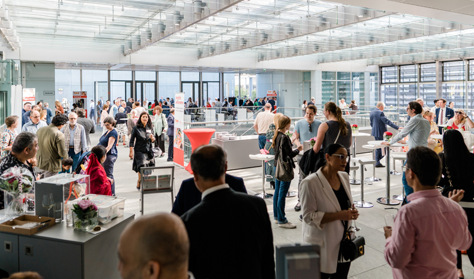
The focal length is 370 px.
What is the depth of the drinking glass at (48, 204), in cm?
295.5
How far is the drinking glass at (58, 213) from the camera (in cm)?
299.4
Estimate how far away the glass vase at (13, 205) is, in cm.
304.5
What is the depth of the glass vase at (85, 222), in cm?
280.3
